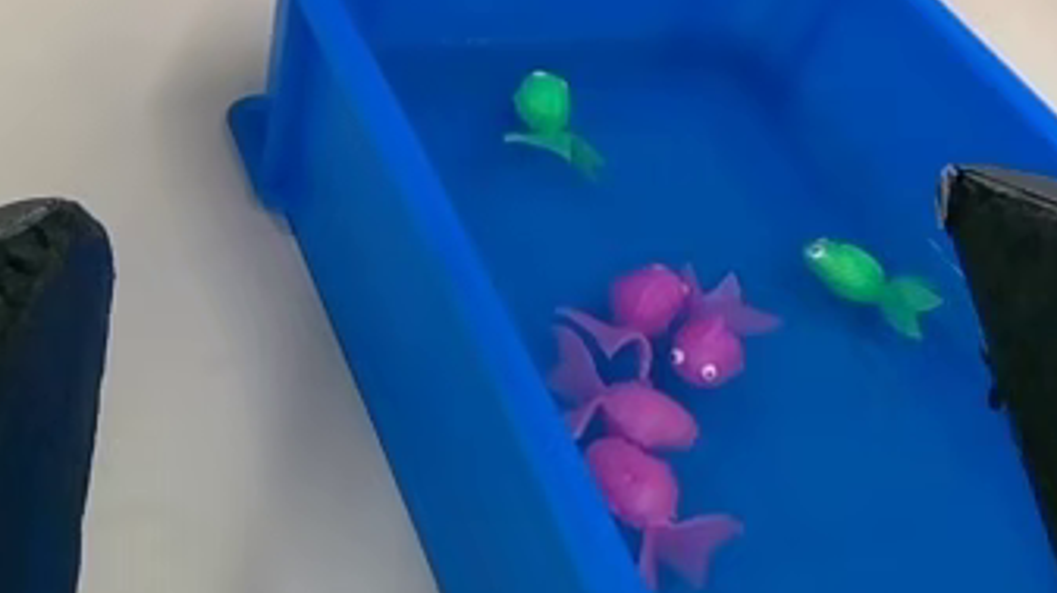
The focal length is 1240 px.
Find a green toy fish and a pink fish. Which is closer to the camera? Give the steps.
Green toy fish: at (547, 92), depth: about 37.9 cm
Pink fish: at (638, 406), depth: about 30.8 cm
Depths: 30.8 < 37.9
Closer: pink fish
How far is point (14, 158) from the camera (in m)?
0.356
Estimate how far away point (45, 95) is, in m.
0.377
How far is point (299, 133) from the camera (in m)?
0.324
